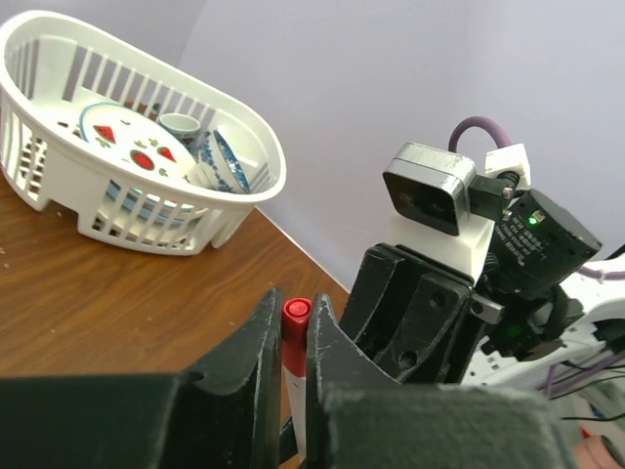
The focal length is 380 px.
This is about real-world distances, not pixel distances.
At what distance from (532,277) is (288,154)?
0.647 metres

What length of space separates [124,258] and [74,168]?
5.77 inches

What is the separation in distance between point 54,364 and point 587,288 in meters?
0.534

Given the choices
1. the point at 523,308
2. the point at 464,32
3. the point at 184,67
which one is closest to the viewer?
the point at 523,308

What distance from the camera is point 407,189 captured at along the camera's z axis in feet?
0.647

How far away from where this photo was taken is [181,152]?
0.654 meters

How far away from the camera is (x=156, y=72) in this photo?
65.1 centimetres

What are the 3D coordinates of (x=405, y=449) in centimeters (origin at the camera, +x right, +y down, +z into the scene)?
(0.7, 1.7, 2.9)

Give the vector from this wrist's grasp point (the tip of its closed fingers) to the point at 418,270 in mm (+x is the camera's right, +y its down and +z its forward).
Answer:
(62, -7, 57)

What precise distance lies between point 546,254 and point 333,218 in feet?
1.999

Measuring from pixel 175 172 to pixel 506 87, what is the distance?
566 millimetres

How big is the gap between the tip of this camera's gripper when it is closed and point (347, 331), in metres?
0.068

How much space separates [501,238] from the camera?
0.814 ft

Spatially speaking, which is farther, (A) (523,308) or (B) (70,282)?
(B) (70,282)

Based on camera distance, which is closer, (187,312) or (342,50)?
(187,312)

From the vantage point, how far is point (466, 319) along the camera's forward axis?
0.655 feet

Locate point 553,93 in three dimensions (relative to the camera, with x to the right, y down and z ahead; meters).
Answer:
(0.378, -0.232, 0.606)

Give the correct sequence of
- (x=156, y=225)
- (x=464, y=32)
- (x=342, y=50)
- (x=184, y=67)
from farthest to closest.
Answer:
(x=184, y=67) > (x=342, y=50) > (x=464, y=32) > (x=156, y=225)

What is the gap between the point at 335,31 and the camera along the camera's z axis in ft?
2.307

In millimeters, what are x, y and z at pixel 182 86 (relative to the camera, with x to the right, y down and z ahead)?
(-244, -270, 677)

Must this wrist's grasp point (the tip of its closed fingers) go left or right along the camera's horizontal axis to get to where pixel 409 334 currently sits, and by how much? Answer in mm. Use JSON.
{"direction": "right", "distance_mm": 53}

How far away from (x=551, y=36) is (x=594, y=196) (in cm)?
26.7

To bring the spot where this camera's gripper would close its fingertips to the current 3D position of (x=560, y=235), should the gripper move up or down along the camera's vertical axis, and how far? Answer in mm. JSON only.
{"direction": "up", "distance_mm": 25}

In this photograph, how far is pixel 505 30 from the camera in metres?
0.604

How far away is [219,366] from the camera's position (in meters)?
0.078

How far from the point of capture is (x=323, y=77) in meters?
0.739

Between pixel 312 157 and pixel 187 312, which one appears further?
pixel 312 157
